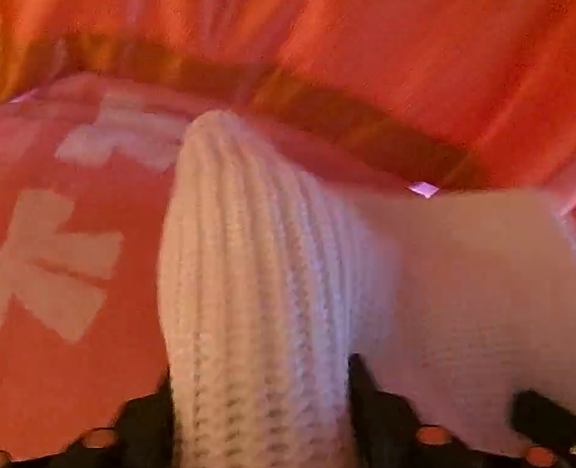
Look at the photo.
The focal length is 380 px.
From the lens, point (172, 425) is about 0.089 meters away.
Comparing how far point (275, 266) and point (176, 29) are from the camera, the farther is point (176, 29).
Judging by eye, point (439, 10) is 0.252 meters from the camera.
Measured in 3D, the distance from point (172, 425) to point (405, 449) is 0.060 meters.
The camera's distance to point (405, 449) comes out to 0.074 meters.
In this photo, of point (263, 225) and point (108, 253), the one closer to the camera is point (263, 225).
The straight-line distance between point (108, 253) and point (263, 225) is 0.144 meters.
